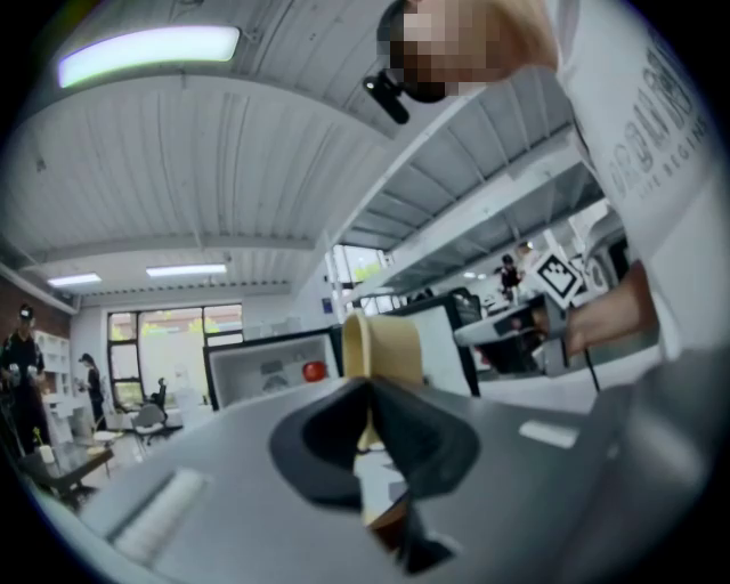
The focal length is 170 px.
(1) Is the distance from the camera to the container seen at (383, 346) greater than the distance to pixel (292, 215)?
Solution: No.
(2) Give me the direct distance from the container seen at (383, 346) to pixel (384, 179).
Solution: 0.85 m.
(3) Please give distance of pixel (434, 362) from pixel (335, 179).
Solution: 2.05 m.
(4) Work out how far pixel (253, 218) is from pixel (439, 216).
Solution: 2.16 m.
(5) When you look at this picture and think about how far things are from the camera, which would you say is nearer, pixel (324, 210) or pixel (335, 179)?
Solution: Pixel (335, 179).
(6) Between pixel (324, 210) and pixel (292, 215), what's the distance?
Solution: 0.44 m.
(7) Between pixel (253, 218) and pixel (439, 216), which is nearer the lens?
Solution: Pixel (439, 216).
(8) What's the distance to pixel (384, 179) from the camera position?
Solution: 0.74 m.
